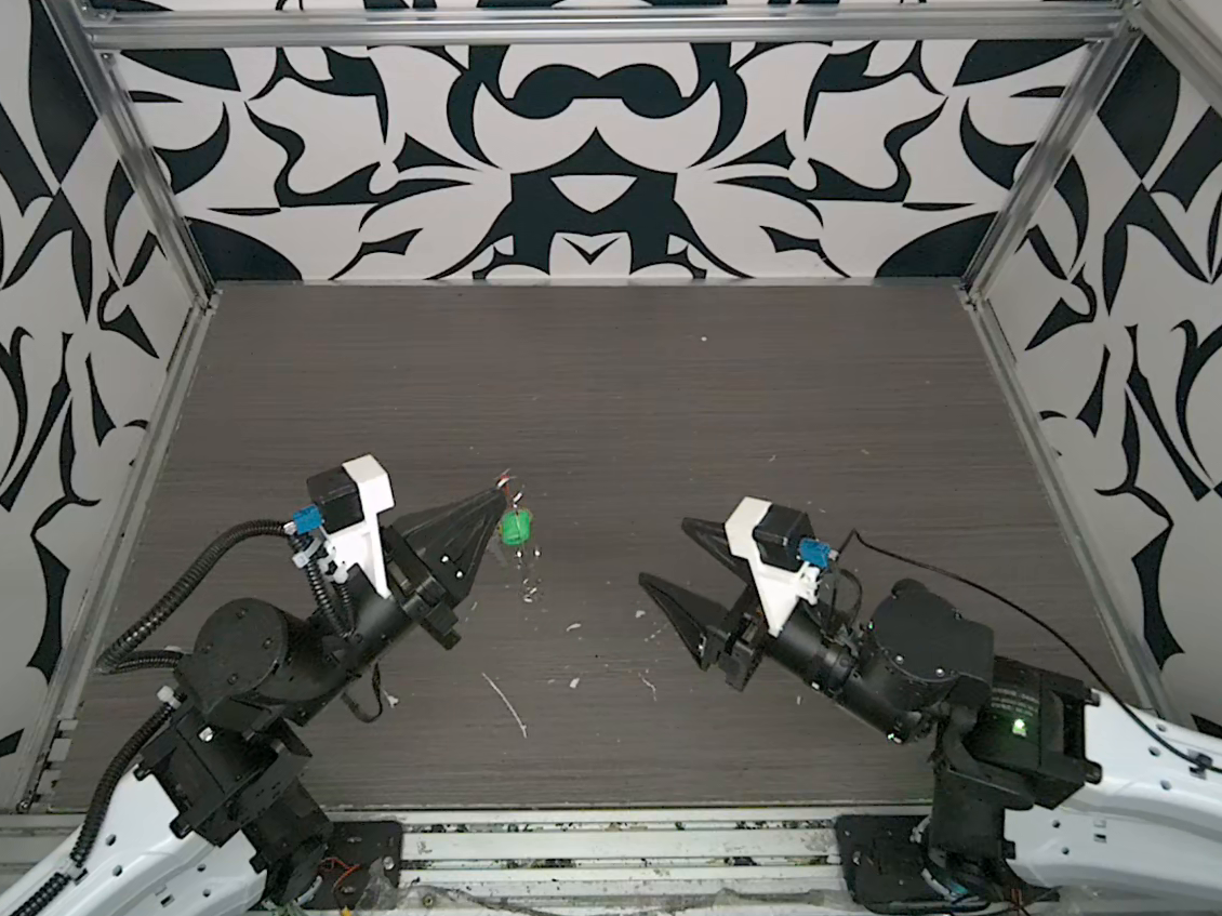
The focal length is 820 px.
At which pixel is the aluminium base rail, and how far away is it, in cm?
(622, 868), 75.8 cm
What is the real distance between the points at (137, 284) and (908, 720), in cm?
104.2
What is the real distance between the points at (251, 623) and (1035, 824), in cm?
59.9
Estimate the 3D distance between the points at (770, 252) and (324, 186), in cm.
65.8
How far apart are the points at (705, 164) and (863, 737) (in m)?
0.720
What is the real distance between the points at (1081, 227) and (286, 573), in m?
1.039
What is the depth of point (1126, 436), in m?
0.961
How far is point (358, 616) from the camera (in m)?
0.558
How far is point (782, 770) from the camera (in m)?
0.808
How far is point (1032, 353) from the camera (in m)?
1.165
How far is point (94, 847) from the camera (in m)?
0.491
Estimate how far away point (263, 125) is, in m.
1.075
